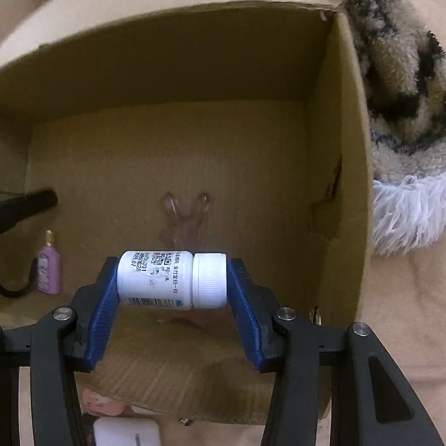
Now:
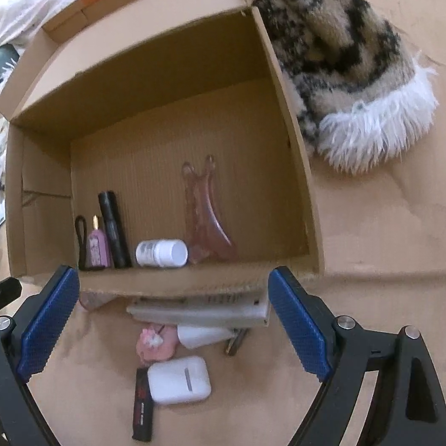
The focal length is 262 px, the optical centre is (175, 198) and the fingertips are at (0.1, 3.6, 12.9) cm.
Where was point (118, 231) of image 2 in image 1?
[73, 258]
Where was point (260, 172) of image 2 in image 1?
[266, 230]
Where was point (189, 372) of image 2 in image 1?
[140, 438]
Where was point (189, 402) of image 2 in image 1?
out of view
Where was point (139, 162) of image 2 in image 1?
[112, 173]
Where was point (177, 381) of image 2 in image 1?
[126, 442]
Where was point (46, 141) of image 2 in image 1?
[2, 122]
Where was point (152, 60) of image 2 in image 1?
[160, 43]
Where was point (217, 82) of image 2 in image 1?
[237, 92]
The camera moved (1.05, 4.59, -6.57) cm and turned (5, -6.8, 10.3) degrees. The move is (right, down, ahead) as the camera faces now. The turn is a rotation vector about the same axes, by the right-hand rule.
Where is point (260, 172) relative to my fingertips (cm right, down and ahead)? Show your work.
In image 1: (266, 230)
Lens distortion: small
Without the rotation = (266, 230) rotated by (-5, 6.8, -10.3) degrees = (311, 235)
Shift in y = 235 - 172 = 63 px
Pixels from centre = 235 - 198 = 37 px
Depth = (focal length * move down - pixels from centre * move ahead) / shift = (262 * 4.59 - 37 * (-6.57)) / 63 = (1202.58 - (-243.09)) / 63 = 1445.67 / 63 = 22.9 cm
Right of the camera ~ 7.7 cm
Down from the camera ~ -2.4 cm
From the fingertips = (right, down, depth) - fingertips = (7.7, -2.4, 22.9) - (0.1, 3.6, 12.9) = (7.6, -6.0, 10.0) cm
If I closed now, would that point be between the fingertips? no
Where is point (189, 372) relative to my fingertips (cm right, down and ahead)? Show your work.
In image 1: (140, 438)
Lens distortion: too large to triangulate
Estimated depth ~ 18.2 cm
Right of the camera ~ 1.1 cm
Down from the camera ~ 14.5 cm
From the fingertips = (right, down, depth) - fingertips = (1.1, 14.5, 18.2) - (0.1, 3.6, 12.9) = (1.0, 10.9, 5.3) cm
If I closed now, would that point be between the fingertips? no
